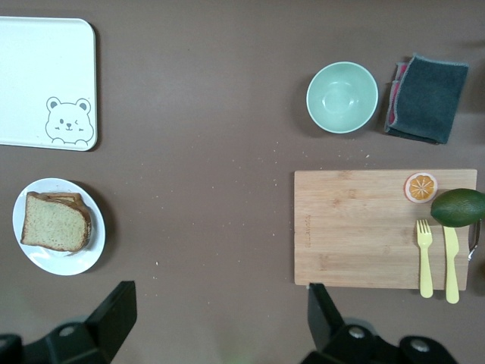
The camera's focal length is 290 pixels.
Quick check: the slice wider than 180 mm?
no
